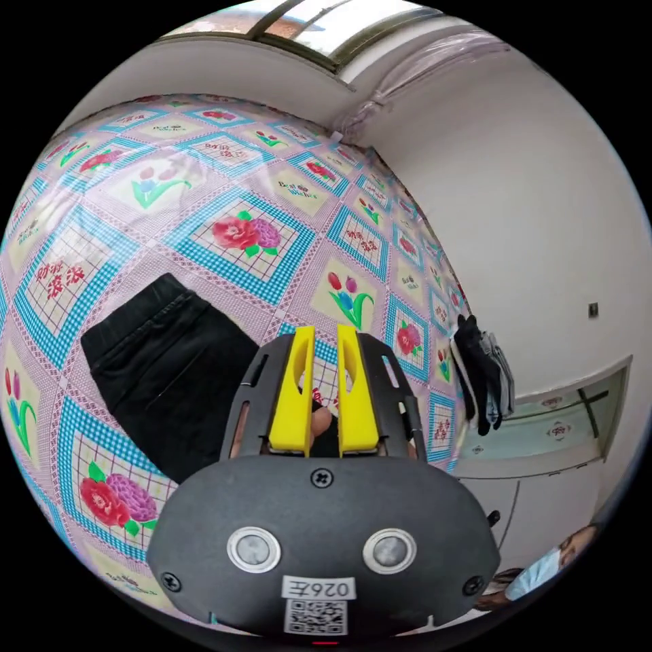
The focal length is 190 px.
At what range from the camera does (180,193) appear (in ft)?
0.723

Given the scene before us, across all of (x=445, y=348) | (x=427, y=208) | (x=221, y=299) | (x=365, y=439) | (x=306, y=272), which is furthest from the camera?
(x=427, y=208)

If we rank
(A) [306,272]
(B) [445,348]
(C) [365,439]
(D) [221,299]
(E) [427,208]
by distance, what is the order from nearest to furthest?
(C) [365,439] < (D) [221,299] < (A) [306,272] < (B) [445,348] < (E) [427,208]

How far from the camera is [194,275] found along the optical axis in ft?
0.702

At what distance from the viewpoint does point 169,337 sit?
15.7 cm

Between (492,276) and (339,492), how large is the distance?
114.1 cm

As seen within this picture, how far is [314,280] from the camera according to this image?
0.338 metres

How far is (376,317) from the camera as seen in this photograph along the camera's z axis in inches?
16.24

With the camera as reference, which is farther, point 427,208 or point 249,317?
point 427,208

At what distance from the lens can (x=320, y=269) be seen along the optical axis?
357 millimetres

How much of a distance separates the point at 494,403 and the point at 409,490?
732mm

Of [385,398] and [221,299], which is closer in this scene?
[385,398]

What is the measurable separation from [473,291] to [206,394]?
117.6 cm

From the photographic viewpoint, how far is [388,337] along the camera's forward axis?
16.50 inches

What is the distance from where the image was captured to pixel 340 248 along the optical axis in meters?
0.417

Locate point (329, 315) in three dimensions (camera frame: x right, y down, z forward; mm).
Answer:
(-2, -29, 333)

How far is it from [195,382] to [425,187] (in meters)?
1.252

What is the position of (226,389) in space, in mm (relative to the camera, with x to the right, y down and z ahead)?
(-115, 63, 188)

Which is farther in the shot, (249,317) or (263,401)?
(249,317)

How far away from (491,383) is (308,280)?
653 mm

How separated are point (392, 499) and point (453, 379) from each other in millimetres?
703

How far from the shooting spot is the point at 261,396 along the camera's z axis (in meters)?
0.077

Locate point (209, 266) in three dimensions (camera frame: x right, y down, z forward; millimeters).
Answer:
(-170, -92, 230)
